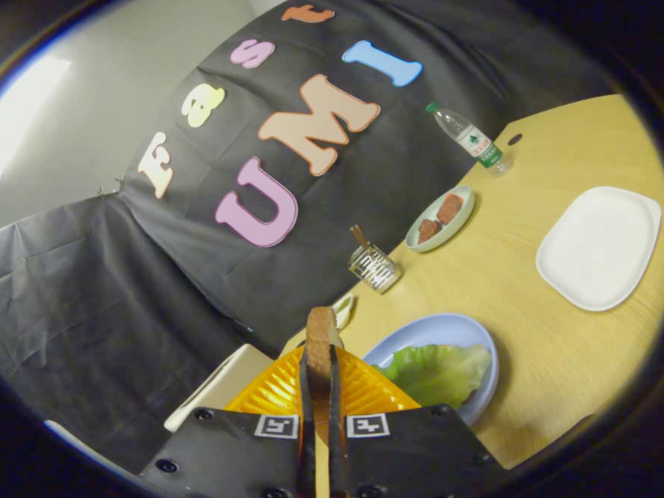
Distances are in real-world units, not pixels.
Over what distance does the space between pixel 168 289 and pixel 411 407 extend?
1.075 metres

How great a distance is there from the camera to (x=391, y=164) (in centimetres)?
76.0

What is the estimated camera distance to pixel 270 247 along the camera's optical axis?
0.926 metres

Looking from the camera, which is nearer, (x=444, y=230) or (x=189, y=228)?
(x=444, y=230)

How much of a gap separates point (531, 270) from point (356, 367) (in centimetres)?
24.2

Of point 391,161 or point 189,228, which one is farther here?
point 189,228

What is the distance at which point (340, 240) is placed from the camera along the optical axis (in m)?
0.863

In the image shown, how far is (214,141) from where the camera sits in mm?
859

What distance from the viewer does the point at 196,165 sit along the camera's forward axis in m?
0.904

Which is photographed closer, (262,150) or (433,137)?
(433,137)

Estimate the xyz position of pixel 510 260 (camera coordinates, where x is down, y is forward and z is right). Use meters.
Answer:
(0.015, 0.259, 0.234)

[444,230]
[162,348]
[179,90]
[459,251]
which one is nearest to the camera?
[459,251]

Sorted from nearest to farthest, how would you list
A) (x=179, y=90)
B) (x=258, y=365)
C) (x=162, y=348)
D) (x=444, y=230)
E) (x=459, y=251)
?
1. (x=258, y=365)
2. (x=459, y=251)
3. (x=444, y=230)
4. (x=162, y=348)
5. (x=179, y=90)

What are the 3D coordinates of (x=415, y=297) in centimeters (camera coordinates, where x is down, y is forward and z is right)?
(9.8, 41.2, 15.0)

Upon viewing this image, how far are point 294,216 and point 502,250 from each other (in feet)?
2.332

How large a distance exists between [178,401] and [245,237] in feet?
2.513

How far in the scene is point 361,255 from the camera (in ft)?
1.835

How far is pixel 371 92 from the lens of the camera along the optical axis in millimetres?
694

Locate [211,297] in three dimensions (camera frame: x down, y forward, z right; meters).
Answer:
(0.247, 0.979, -0.533)

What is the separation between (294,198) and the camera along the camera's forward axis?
858 mm

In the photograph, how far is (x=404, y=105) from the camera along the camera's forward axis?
2.255 ft

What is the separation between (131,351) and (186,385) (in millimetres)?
238

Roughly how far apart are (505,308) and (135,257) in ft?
4.062
